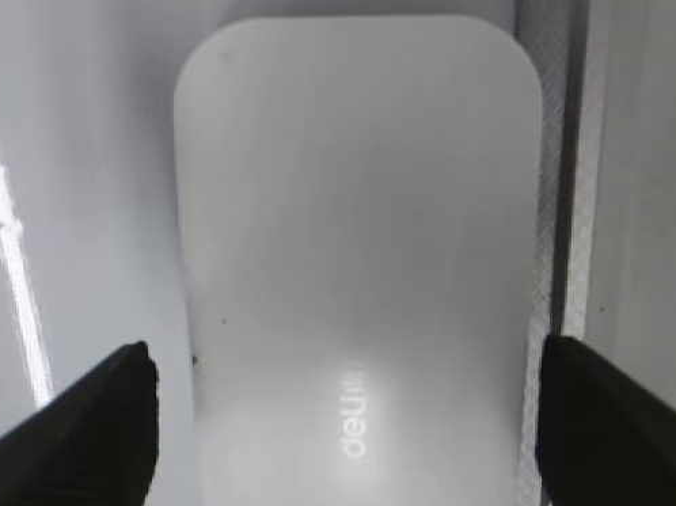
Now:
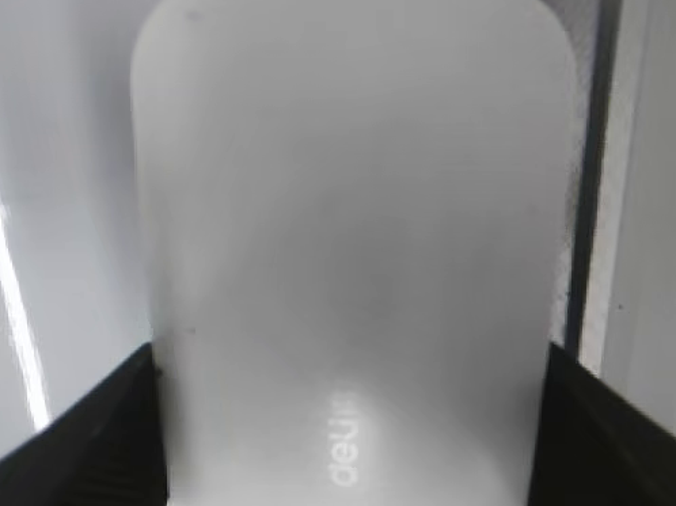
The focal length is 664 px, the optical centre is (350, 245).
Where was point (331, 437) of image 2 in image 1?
[343, 413]
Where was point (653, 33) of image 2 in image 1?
[621, 67]
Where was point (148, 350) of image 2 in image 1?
on the gripper
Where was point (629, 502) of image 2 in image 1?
on the gripper
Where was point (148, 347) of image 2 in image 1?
on the gripper
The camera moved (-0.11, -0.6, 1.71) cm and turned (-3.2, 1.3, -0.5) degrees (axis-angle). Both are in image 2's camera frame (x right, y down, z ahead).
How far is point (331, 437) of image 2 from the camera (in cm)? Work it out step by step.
Match in image 1: (343, 413)
Lens distortion: small
Corrected for the turn = (343, 413) rotated by (3.2, -1.3, 0.5) degrees = (327, 374)
Disparity in y = 374 − 437 = -63 px
Pixels from centre = 374 − 245 = 129 px
Depth = (focal length × move down − pixels from centre × move ahead) / disparity = (664 × (-0.6) − 129 × 1.71) / (-63) = (-398.4 − 220.59) / (-63) = -618.99 / (-63) = 9.8 cm
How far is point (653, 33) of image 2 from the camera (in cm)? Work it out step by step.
Match in image 1: (621, 67)
Lens distortion: small
Corrected for the turn = (621, 67) rotated by (3.2, -1.3, 0.5) degrees = (610, 31)
Disparity in x = 610 − 653 = -43 px
Pixels from centre = 610 − 350 = 260 px
Depth = (focal length × move right − pixels from centre × move ahead) / disparity = (664 × (-0.11) − 260 × 1.71) / (-43) = (-73.04 − 444.6) / (-43) = -517.64 / (-43) = 12.0 cm
